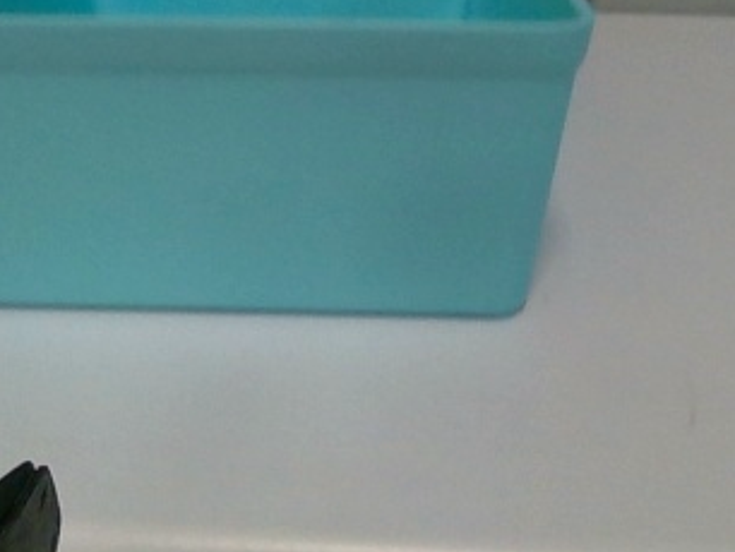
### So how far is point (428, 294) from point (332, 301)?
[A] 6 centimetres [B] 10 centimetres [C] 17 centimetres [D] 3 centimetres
[D]

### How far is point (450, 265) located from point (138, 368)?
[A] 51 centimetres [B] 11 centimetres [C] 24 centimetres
[B]

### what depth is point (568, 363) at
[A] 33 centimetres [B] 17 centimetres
[A]

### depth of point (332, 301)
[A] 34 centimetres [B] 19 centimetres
[A]

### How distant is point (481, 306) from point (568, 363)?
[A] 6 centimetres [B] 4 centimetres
[B]

